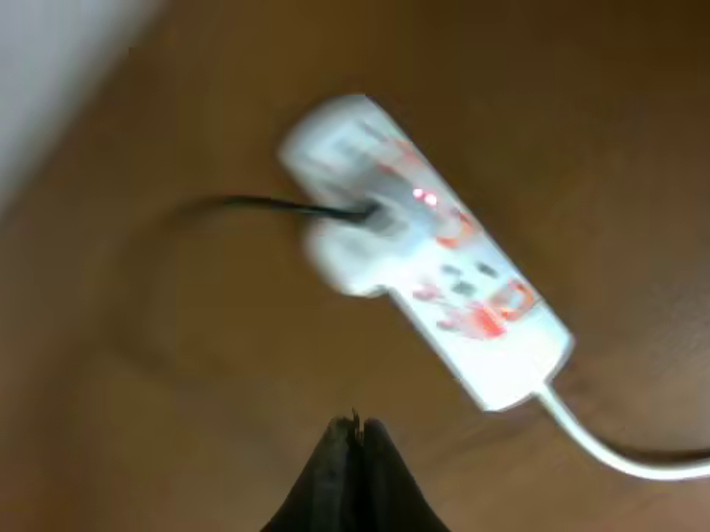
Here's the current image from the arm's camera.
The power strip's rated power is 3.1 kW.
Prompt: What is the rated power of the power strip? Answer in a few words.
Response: 3.1 kW

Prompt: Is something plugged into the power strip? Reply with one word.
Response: Yes

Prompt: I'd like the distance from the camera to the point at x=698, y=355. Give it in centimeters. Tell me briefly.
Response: About 27.3 centimetres from the camera.

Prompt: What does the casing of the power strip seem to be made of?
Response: Plastic, by the look of it

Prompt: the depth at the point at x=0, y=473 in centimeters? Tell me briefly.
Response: It's 46.1 centimetres away.

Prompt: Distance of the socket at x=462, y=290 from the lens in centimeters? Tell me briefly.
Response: Somewhere near 28.6 centimetres.

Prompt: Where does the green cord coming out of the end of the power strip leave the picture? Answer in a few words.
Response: That cord is white, not green; it leaves at the right edge.

